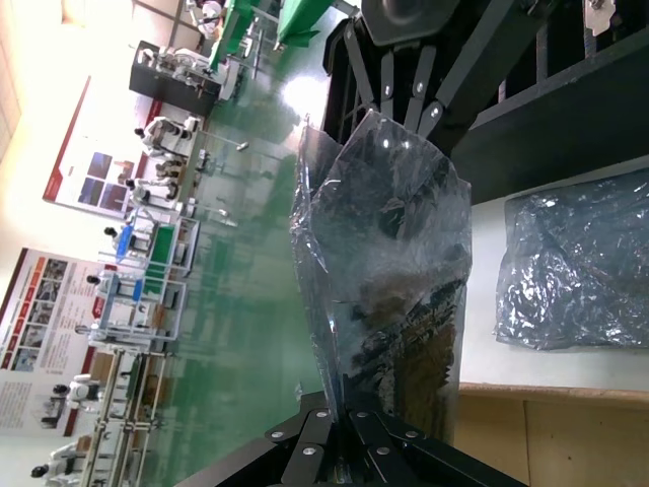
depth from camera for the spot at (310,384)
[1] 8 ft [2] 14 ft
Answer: [1] 8 ft
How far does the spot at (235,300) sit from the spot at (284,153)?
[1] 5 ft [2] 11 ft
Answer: [1] 5 ft
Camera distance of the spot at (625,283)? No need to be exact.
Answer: 1 ft
